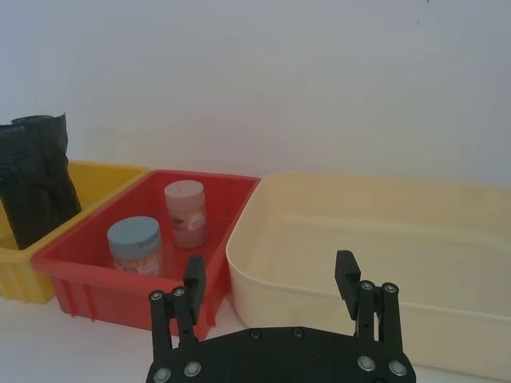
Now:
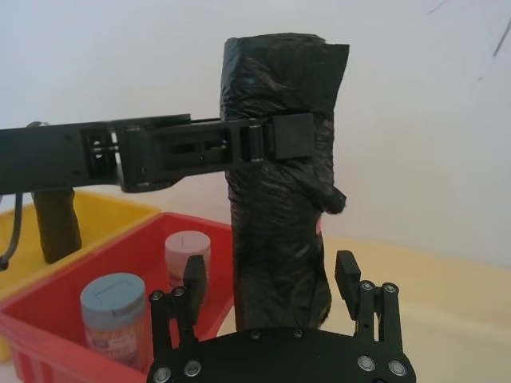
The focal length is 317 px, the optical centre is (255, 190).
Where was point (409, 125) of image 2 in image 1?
[364, 67]
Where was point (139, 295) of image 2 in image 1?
[156, 230]
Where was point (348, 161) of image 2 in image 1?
[315, 105]
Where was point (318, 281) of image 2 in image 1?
moved
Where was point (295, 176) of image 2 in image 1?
moved
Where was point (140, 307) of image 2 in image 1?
[158, 239]
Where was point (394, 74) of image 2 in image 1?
[347, 22]
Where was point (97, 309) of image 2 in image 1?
[124, 242]
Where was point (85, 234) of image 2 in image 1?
[82, 199]
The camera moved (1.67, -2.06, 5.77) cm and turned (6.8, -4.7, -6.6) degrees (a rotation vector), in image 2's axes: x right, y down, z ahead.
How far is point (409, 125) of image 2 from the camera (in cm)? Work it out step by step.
In image 1: (364, 67)
Lens distortion: small
Corrected for the turn = (364, 67) rotated by (-6.8, 4.7, 6.6) degrees = (401, 120)
Disparity in x = 401 - 409 = -8 px, too small to triangulate
Depth ≈ 38.4 cm
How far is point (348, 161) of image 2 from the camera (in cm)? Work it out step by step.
In image 1: (315, 105)
Lens distortion: small
Corrected for the turn = (315, 105) rotated by (-6.8, 4.7, 6.6) degrees = (348, 152)
Disparity in y = 152 - 161 = -9 px, too small to triangulate
Depth ≈ 42.1 cm
